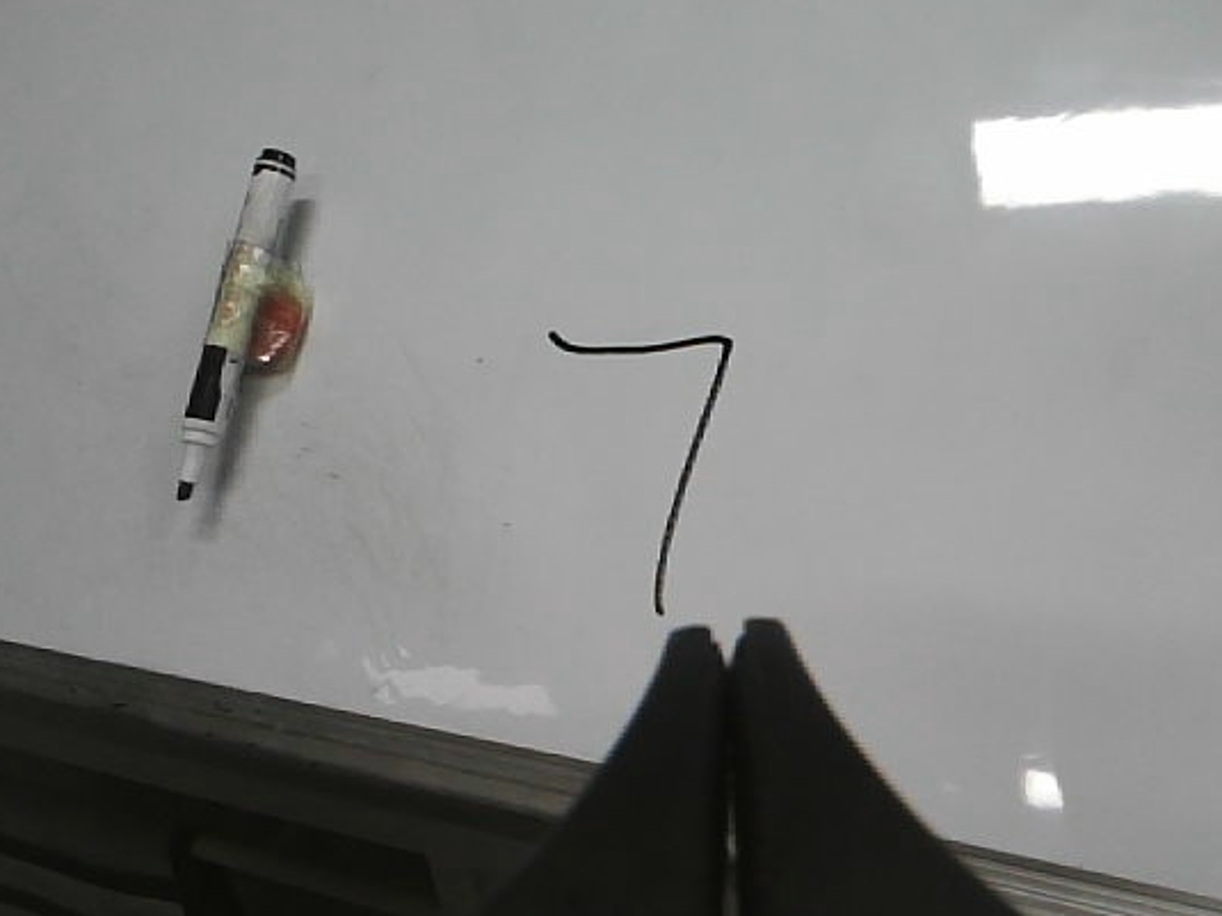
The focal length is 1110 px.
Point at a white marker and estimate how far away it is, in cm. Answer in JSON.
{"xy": [243, 275], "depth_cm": 41.9}
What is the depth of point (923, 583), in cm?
32.3
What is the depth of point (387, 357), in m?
0.417
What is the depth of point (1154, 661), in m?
0.295
